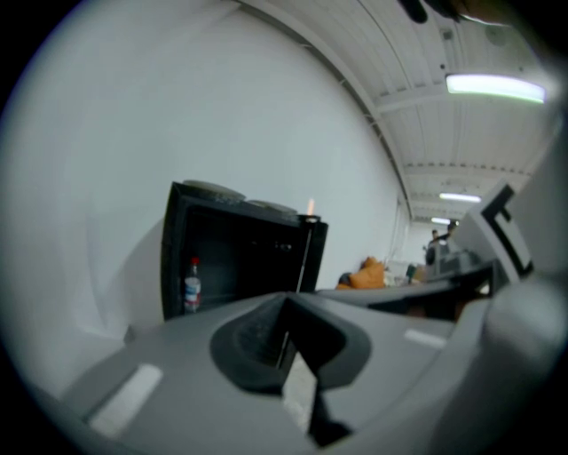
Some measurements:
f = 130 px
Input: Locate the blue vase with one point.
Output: I can't see the blue vase here.
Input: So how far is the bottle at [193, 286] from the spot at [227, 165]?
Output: Straight-line distance, the bottle at [193, 286] to the spot at [227, 165]: 53.6 centimeters.
